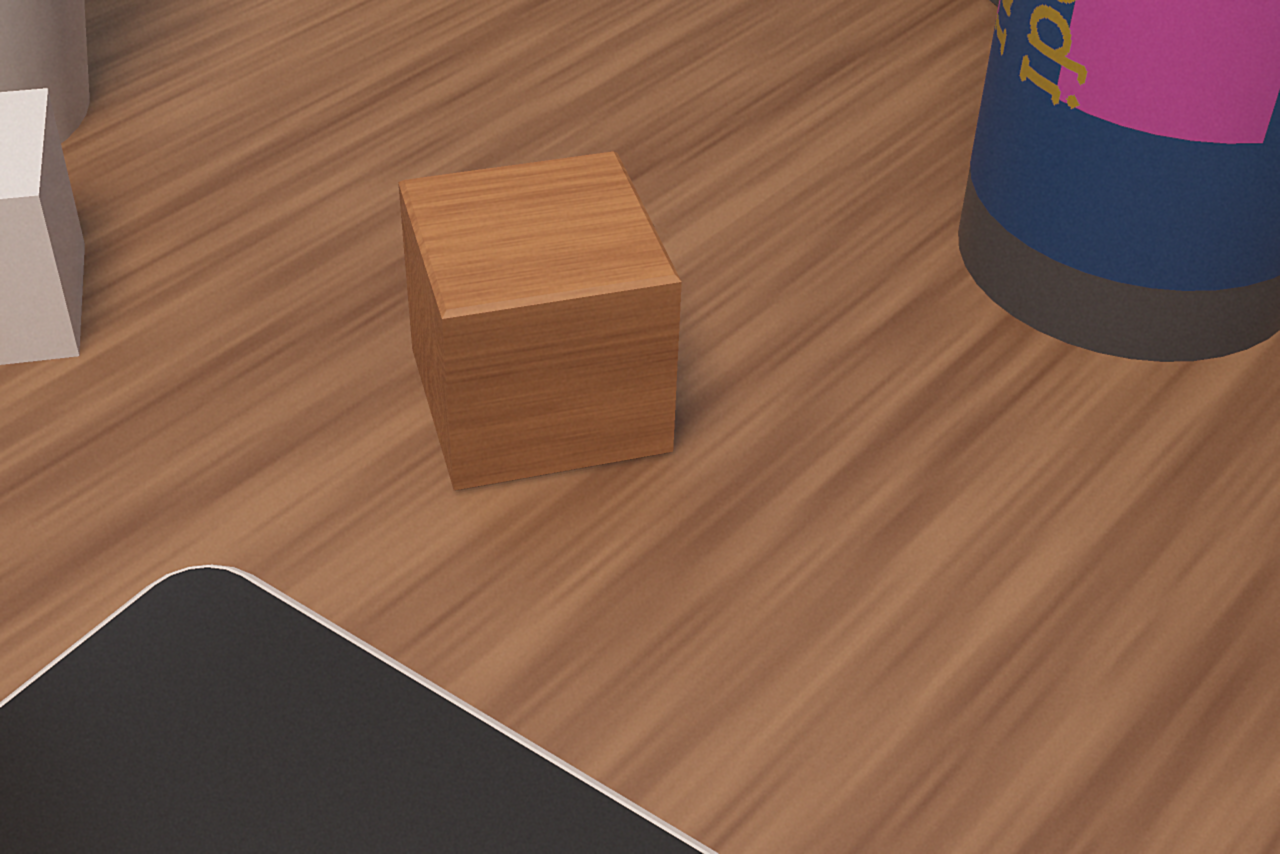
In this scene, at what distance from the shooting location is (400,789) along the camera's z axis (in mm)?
208

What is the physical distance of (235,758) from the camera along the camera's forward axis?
210 mm

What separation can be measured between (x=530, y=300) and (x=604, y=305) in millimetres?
11

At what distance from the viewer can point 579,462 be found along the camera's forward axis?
0.855 feet

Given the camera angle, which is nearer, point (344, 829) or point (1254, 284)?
point (344, 829)

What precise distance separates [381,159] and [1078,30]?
0.135 m

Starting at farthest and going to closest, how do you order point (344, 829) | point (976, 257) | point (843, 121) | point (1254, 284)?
point (843, 121)
point (976, 257)
point (1254, 284)
point (344, 829)

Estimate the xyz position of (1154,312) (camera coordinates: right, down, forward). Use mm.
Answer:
(84, -19, 279)

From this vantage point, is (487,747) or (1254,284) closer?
(487,747)

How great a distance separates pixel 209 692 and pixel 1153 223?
0.522 ft

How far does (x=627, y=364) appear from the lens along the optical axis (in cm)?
25.0

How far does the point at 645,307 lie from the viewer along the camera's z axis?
0.244 meters

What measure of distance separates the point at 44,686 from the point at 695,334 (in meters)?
0.121

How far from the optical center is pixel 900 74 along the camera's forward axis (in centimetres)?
35.4

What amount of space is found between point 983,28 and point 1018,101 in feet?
0.334

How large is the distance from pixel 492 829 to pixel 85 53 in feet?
0.641

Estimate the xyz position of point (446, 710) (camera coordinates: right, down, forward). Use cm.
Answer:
(-2.5, 3.6, 21.7)

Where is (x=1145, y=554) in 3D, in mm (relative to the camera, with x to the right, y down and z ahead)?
(75, 19, 252)

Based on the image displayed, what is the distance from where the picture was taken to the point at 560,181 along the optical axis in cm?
25.9

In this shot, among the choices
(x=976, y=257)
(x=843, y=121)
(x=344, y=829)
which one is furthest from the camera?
(x=843, y=121)

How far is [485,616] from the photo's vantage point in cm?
24.0

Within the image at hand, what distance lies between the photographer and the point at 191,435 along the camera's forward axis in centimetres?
26.6
